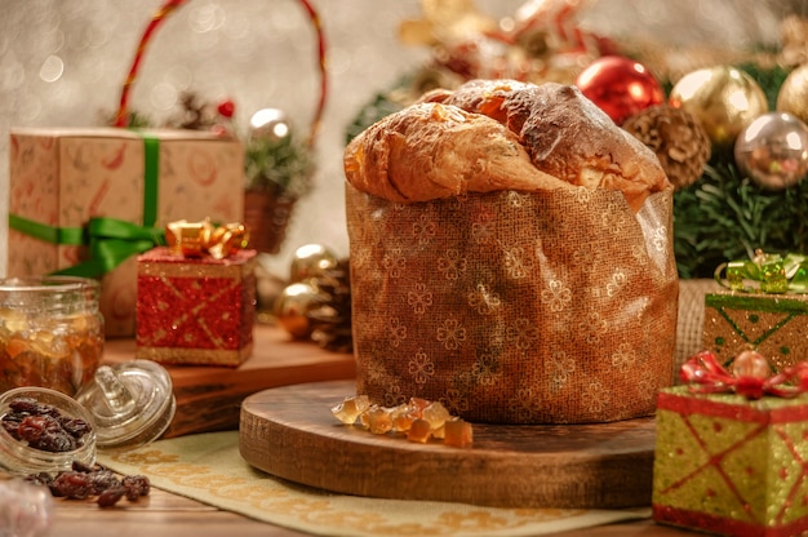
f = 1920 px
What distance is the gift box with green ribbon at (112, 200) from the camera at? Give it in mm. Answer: 1203 millimeters.
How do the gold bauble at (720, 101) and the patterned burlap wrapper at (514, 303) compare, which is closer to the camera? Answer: The patterned burlap wrapper.
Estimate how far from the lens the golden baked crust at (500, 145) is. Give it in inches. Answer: 39 inches.
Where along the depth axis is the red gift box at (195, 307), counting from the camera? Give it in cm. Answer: 112 centimeters.
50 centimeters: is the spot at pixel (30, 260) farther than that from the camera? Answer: Yep.
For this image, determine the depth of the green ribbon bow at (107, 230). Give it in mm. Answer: 1197 millimeters.
